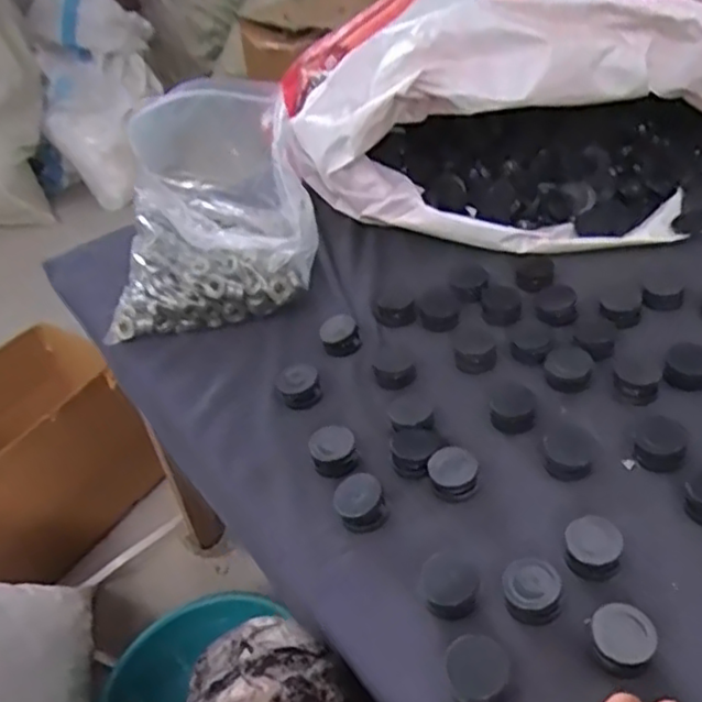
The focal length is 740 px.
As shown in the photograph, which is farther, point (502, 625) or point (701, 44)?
point (701, 44)

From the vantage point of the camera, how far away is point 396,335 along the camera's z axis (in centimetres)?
64.2

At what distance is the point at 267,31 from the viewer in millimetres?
2241

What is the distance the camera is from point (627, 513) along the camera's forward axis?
0.475 metres

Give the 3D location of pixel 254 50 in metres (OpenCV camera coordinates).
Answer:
(-0.287, -0.897, 2.203)

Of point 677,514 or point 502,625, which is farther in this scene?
point 677,514

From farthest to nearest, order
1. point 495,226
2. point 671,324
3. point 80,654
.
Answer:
point 80,654 > point 495,226 > point 671,324

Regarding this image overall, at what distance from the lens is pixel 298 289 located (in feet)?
2.188

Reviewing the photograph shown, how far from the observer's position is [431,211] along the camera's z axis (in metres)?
0.713

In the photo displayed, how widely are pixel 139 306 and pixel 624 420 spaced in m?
0.419

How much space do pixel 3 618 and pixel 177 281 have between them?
40.7 cm

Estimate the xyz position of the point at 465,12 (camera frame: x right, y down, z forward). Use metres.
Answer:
(0.102, -0.302, 0.659)

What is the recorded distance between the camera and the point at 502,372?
22.95 inches

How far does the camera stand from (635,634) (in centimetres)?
39.0

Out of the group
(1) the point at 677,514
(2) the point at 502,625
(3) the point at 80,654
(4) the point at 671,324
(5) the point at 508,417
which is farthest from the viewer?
(3) the point at 80,654

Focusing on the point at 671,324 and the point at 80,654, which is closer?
the point at 671,324

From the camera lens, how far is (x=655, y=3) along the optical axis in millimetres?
622

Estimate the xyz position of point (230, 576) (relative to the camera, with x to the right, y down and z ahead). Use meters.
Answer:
(-0.173, 0.324, 1.063)

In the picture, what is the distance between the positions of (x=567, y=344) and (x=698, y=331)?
11.5 cm

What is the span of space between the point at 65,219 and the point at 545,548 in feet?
6.424

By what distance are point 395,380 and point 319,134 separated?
0.256 meters

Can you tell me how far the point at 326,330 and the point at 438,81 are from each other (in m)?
0.252

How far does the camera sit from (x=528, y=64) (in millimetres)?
651
